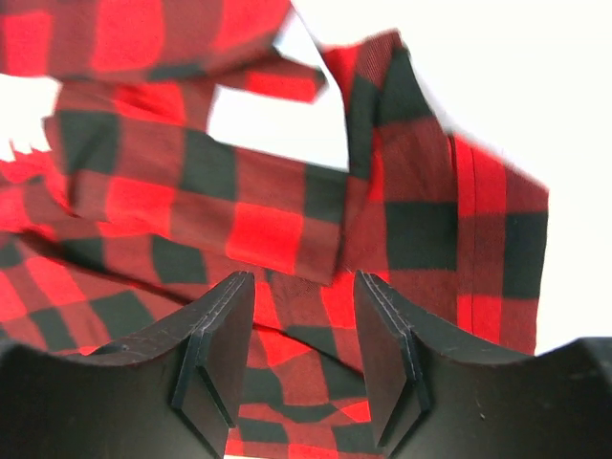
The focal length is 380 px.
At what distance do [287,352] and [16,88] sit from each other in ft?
0.786

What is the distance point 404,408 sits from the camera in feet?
0.256

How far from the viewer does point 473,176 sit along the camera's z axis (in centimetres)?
17.0

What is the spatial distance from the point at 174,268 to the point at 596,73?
250mm

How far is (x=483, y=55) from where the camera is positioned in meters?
0.177

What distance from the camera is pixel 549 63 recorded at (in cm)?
17.2

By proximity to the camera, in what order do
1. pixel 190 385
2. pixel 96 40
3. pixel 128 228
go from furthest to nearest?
pixel 128 228 > pixel 96 40 > pixel 190 385

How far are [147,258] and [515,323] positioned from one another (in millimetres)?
219

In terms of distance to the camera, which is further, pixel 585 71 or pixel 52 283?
pixel 52 283

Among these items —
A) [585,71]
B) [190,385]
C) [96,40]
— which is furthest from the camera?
[96,40]

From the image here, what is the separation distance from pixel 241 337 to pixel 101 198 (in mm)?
153

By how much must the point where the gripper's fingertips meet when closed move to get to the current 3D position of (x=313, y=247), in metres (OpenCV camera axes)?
(0.008, -0.008, 0.055)

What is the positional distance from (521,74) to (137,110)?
0.200 metres

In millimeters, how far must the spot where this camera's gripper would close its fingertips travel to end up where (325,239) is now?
56

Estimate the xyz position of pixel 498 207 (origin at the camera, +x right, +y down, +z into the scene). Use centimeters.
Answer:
(8.9, -1.0, 17.0)

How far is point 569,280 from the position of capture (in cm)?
20.3

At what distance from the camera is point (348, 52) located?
0.591 feet

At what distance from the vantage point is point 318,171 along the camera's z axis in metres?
0.196

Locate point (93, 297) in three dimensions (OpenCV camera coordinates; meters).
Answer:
(-0.148, 0.049, 0.262)

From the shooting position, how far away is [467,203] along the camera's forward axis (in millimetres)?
174

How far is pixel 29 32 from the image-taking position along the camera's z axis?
217 millimetres

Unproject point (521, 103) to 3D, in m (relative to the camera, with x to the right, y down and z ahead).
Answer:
(0.105, -0.060, 0.180)

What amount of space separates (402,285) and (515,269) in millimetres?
55

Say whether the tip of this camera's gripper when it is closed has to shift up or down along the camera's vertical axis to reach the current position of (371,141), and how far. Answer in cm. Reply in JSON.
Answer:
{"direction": "up", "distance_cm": 6.2}

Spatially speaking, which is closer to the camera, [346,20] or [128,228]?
[346,20]

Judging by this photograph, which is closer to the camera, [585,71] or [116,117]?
[585,71]

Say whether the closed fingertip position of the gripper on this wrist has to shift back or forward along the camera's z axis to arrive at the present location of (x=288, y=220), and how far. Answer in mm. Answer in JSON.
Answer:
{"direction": "forward", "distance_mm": 57}
